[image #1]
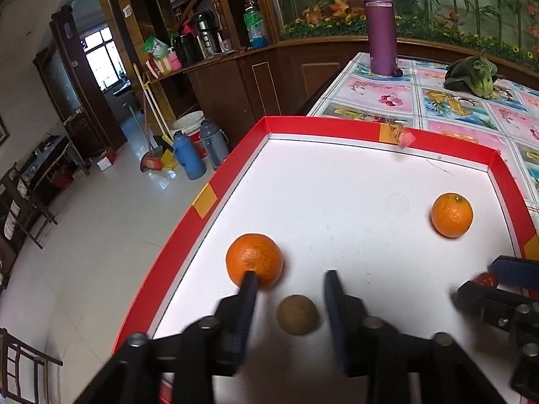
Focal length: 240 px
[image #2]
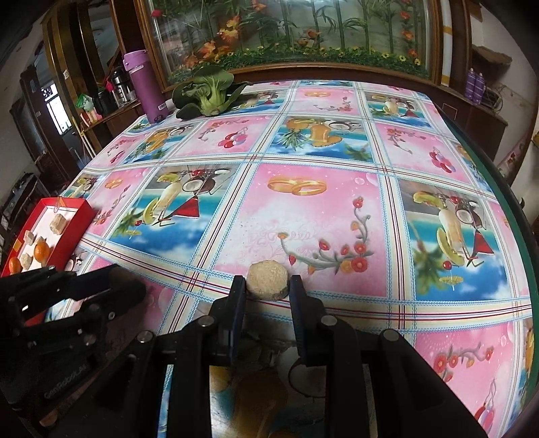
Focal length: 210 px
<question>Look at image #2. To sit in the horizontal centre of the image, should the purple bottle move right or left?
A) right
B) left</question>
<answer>A</answer>
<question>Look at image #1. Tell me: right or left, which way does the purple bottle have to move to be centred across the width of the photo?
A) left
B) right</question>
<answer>A</answer>
